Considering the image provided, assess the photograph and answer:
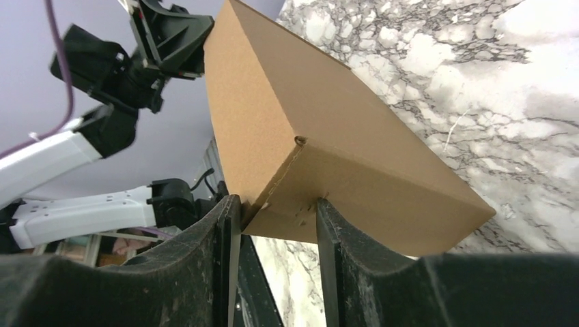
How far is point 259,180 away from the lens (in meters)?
0.133

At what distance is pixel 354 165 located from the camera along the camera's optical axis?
13.4 centimetres

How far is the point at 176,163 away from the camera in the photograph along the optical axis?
2.701 ft

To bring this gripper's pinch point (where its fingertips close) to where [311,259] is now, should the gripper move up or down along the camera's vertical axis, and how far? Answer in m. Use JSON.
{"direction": "down", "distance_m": 0.099}

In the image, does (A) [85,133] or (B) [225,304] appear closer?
(B) [225,304]

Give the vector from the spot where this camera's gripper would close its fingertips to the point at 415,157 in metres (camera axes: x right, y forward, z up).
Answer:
(0.089, 0.051, 0.024)

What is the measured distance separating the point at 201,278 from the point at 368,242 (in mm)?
47

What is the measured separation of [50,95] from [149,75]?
41.4 cm

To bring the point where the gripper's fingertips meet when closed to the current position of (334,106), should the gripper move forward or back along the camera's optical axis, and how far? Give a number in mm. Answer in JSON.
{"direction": "forward", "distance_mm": 36}

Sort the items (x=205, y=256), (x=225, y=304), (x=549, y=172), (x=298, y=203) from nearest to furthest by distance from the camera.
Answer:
1. (x=205, y=256)
2. (x=225, y=304)
3. (x=298, y=203)
4. (x=549, y=172)

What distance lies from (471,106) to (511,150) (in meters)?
0.053

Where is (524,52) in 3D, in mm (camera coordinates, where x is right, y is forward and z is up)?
(181, 228, 88)

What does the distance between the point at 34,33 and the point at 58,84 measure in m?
0.100

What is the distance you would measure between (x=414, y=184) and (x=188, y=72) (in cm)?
31.2

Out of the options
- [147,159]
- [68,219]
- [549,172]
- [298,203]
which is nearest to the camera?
[298,203]

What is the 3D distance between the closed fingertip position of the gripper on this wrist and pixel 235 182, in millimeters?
25

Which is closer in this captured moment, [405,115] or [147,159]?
[405,115]

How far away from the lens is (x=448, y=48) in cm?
28.4

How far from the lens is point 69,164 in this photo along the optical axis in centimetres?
42.7

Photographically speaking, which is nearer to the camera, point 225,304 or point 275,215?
point 225,304

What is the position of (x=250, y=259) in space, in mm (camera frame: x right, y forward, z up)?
(-67, 490, -156)

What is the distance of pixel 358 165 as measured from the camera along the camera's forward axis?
0.442ft

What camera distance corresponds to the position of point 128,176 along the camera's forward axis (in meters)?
0.790

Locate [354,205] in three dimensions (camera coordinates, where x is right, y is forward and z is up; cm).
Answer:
(3.3, 15.3, -2.1)

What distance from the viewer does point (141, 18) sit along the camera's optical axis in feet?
1.163

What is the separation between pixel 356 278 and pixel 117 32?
0.742 m

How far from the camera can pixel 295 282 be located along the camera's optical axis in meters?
0.385
